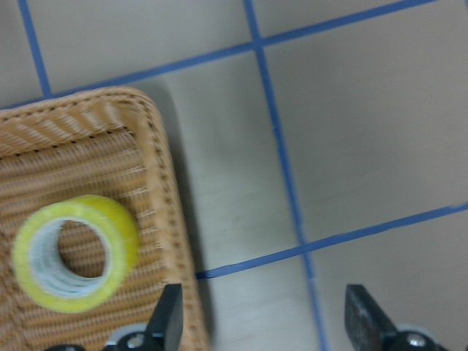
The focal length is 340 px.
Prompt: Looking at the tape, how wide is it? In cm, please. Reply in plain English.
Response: My estimate is 12.6 cm.

